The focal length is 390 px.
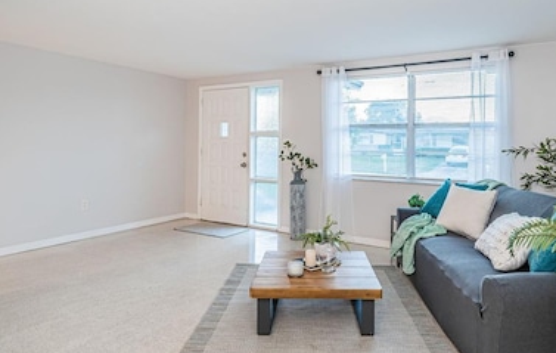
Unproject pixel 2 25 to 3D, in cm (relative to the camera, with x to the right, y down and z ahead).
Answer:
(-247, -136, 385)

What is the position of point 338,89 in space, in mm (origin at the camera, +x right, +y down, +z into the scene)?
(778, -1071, 4759)

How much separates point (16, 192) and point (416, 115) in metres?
4.56

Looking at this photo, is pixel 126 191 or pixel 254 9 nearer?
pixel 254 9

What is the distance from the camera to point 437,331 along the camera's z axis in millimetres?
2357

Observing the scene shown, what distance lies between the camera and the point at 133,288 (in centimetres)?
331

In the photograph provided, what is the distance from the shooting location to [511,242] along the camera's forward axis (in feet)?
4.11

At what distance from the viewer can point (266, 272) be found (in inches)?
105

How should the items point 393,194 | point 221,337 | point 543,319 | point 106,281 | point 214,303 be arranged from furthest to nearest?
point 393,194
point 106,281
point 214,303
point 221,337
point 543,319

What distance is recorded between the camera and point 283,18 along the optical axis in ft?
10.8

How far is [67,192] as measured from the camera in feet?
16.5

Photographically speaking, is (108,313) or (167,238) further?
(167,238)

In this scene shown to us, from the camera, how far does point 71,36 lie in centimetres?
411

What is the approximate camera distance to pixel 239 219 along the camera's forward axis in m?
5.98

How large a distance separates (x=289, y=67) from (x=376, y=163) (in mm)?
1731

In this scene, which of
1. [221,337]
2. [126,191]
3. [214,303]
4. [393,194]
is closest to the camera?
[221,337]

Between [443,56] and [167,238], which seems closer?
[443,56]

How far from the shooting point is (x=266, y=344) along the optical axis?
2.29m

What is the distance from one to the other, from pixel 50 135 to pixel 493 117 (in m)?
4.98

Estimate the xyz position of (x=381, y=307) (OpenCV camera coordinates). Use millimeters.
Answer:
(776, 973, 2769)

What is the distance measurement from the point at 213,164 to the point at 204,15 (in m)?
3.22

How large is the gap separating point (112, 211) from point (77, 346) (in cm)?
340

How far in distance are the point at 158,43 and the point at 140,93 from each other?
1.70 m
